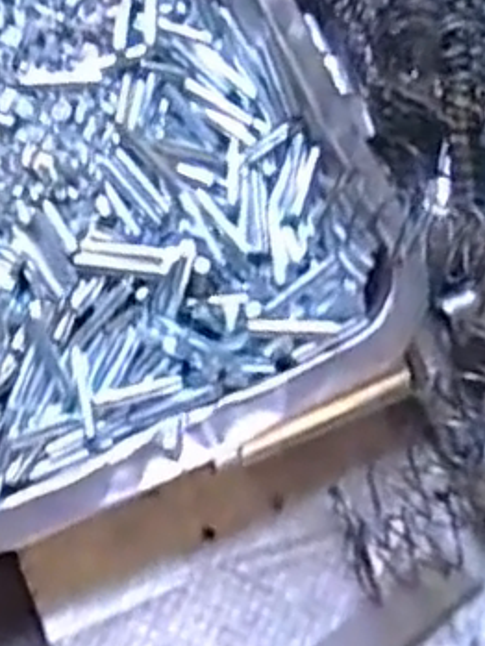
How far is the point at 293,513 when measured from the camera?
1.153 feet

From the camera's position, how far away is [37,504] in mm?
316

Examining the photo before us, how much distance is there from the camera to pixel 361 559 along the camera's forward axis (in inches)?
13.84

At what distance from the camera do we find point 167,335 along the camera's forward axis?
33.3 centimetres

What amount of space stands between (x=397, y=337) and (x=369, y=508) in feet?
0.183

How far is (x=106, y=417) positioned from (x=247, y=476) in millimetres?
51

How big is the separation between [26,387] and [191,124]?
104 mm

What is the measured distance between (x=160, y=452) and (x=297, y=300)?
0.065 m

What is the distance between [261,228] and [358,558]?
0.109 m

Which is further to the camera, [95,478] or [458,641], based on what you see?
[458,641]

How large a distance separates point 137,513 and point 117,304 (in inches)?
2.62

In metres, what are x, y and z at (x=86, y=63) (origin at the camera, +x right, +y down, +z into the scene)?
(-0.054, -0.089, 0.354)

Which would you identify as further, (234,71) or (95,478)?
(234,71)

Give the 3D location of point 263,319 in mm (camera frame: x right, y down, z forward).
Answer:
(6, -2, 339)

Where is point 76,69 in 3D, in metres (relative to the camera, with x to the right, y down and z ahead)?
(-0.057, -0.087, 0.353)

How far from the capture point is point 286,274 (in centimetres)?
34.5

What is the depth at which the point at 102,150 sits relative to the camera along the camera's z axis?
34.8 cm

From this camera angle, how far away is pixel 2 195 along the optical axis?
1.101 ft

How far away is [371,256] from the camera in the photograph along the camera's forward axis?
0.346m

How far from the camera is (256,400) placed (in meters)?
0.330
